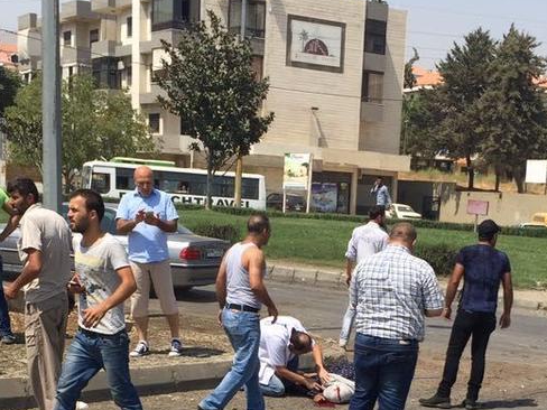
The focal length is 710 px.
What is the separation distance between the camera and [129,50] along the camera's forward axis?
48.8m

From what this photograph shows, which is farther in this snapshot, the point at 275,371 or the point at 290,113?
the point at 290,113

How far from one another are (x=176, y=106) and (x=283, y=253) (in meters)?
13.3

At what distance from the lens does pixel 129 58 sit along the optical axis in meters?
49.1

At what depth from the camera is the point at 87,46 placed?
55.5 m

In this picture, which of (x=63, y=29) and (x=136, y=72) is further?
(x=63, y=29)

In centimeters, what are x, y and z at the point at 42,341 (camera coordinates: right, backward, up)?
(-155, -487, -91)

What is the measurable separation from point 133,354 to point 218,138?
23345 mm

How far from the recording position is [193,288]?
1283 centimetres

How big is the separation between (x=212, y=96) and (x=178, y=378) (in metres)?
23.7

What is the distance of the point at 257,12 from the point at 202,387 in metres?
41.2

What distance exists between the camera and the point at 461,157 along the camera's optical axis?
55552 millimetres

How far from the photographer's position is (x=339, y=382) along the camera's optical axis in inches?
254

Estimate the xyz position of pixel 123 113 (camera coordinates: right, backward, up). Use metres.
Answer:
(-8.08, -38.63, 4.96)

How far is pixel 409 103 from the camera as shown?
66108mm

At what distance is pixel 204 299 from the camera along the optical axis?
12102 millimetres

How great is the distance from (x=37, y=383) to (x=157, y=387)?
5.34ft

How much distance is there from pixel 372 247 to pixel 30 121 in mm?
25967

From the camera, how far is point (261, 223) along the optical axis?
5.32 m

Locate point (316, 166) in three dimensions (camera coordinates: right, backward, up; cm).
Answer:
(276, -4508, 248)

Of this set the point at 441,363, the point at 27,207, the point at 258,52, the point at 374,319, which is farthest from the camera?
the point at 258,52

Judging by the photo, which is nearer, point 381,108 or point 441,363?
point 441,363

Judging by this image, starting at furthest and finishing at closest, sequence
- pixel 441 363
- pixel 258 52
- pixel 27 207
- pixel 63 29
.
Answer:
pixel 63 29
pixel 258 52
pixel 441 363
pixel 27 207
